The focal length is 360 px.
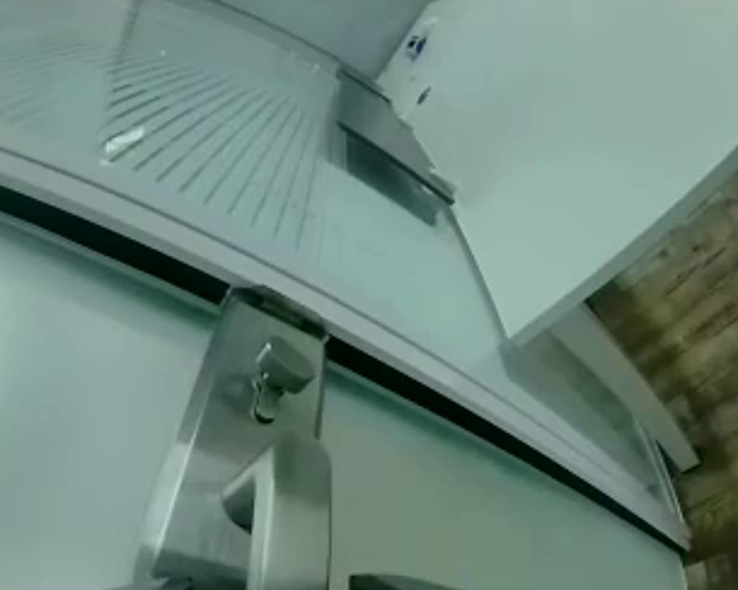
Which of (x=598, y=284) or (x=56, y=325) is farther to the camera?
(x=598, y=284)

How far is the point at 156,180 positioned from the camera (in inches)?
10.71

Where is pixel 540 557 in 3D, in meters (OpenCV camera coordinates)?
(0.170, 0.218, 0.272)

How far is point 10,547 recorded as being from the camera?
6.5 centimetres

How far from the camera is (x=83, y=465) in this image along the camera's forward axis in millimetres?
104

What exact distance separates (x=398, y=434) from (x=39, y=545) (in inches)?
8.94

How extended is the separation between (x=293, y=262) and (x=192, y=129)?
10.13 inches

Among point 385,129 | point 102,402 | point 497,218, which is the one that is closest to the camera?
point 102,402

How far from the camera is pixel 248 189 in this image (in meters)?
0.35

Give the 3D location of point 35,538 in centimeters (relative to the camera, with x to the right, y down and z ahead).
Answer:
(-11.5, 8.0, 7.3)

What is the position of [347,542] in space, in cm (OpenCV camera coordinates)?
(-0.5, 12.9, 16.4)

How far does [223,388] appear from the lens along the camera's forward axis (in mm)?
151

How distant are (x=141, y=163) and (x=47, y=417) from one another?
0.24 meters

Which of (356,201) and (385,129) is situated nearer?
(356,201)

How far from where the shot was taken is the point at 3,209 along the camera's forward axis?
6.26 inches

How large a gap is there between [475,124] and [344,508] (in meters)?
0.72

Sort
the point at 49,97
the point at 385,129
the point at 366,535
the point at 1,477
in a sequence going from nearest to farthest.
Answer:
the point at 1,477 → the point at 366,535 → the point at 49,97 → the point at 385,129

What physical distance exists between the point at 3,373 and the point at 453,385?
28.7 centimetres

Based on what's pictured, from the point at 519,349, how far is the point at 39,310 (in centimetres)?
51.3

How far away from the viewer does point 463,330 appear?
0.43 m

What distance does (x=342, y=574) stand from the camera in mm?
150

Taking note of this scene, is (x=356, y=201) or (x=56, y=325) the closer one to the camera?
(x=56, y=325)

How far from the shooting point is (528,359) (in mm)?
496
